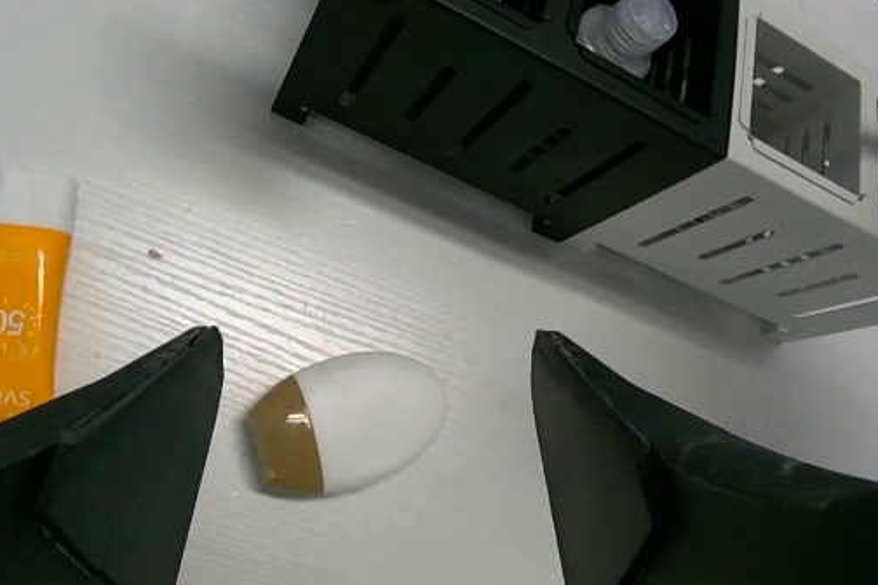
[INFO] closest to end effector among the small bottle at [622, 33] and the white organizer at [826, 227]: the small bottle
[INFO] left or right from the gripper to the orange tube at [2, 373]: left
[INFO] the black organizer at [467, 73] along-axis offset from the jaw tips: 17.2 centimetres
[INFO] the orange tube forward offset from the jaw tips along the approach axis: 5.9 centimetres
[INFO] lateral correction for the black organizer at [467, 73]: right
